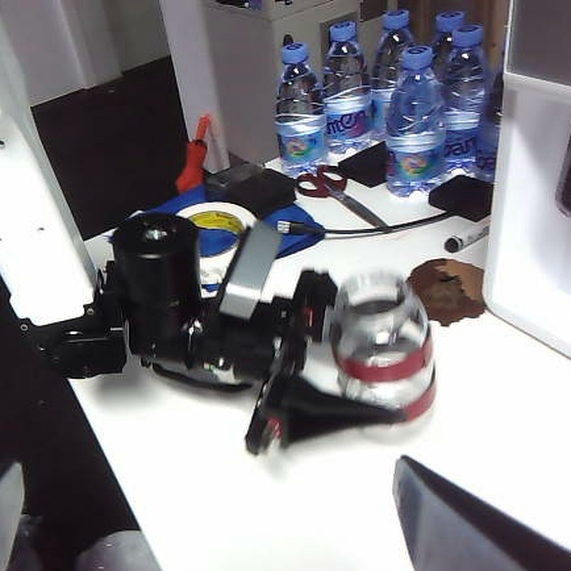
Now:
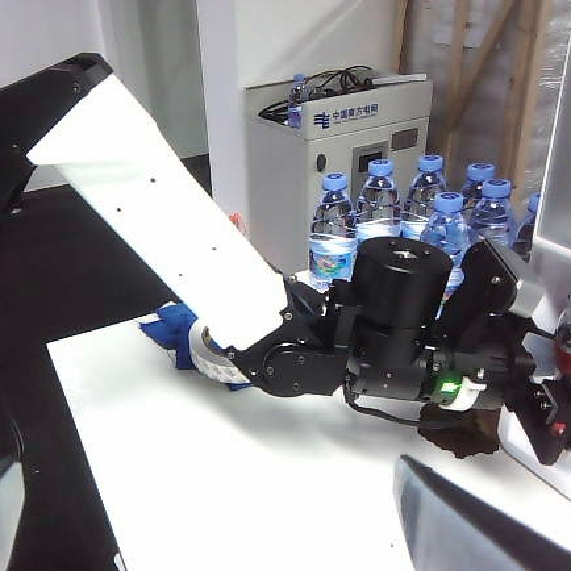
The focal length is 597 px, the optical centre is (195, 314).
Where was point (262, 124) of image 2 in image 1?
[221, 10]
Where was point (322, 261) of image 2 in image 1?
[292, 144]
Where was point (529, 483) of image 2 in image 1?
[522, 345]
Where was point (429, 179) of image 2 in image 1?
[396, 38]
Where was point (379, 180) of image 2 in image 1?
[343, 46]
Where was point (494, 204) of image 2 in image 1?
[466, 54]
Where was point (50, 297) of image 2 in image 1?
hidden
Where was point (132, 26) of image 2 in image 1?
out of view
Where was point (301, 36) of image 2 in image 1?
out of view
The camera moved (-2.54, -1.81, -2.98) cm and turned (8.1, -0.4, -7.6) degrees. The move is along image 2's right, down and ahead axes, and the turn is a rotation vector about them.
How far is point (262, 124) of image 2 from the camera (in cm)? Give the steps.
Match in image 1: (221, 10)
Lens distortion: small
Corrected for the turn = (221, 10) rotated by (-8.1, 0.4, 7.6) degrees = (256, 115)
Shift in y = 115 - 124 = -9 px, too small to triangulate
Estimated depth: about 214.6 cm
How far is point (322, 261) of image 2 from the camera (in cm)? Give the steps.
Match in image 1: (292, 144)
Lens distortion: small
Corrected for the turn = (292, 144) rotated by (-8.1, 0.4, 7.6) degrees = (309, 246)
Shift in y = 246 - 261 = -15 px
Pixels from centre = 246 - 314 = -68 px
Depth = (focal length * move down - pixels from centre * move ahead) / shift = (597 * (-1.81) - (-68) * (-2.98)) / (-15) = (-1080.57 - 202.64) / (-15) = -1283.21 / (-15) = 85.5 cm
